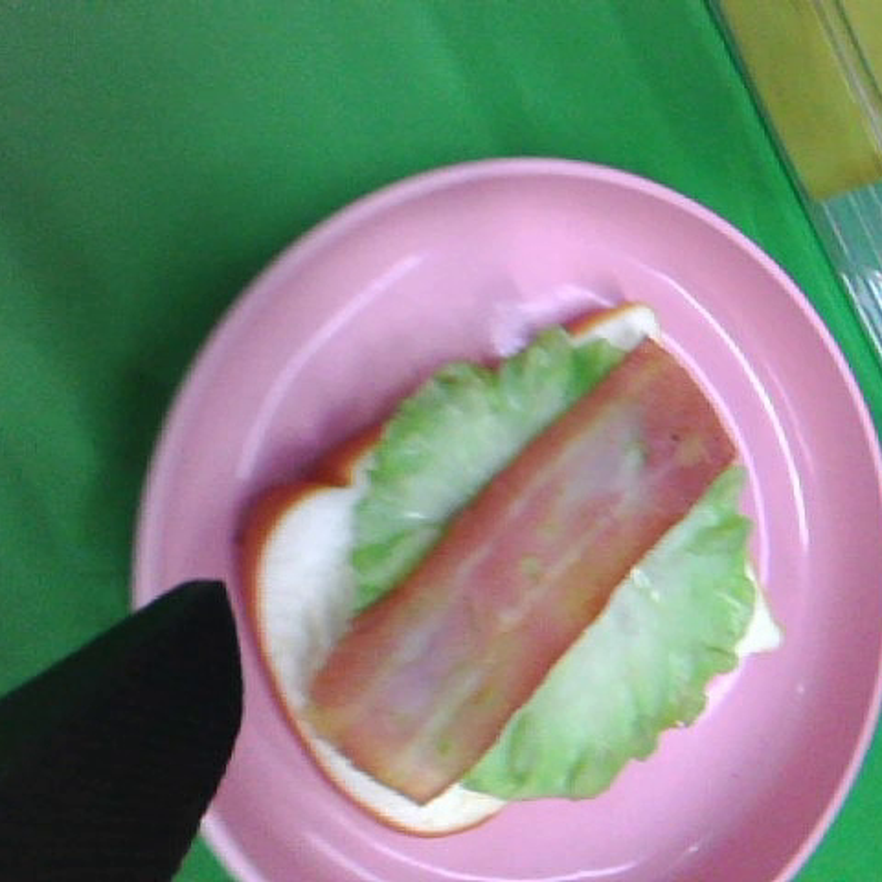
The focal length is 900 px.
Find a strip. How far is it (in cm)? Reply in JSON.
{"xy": [427, 675], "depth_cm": 20.8}
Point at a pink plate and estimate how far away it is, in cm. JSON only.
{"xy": [447, 265], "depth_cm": 23.7}
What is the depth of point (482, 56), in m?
0.260
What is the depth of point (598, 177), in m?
0.236
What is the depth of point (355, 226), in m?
0.207
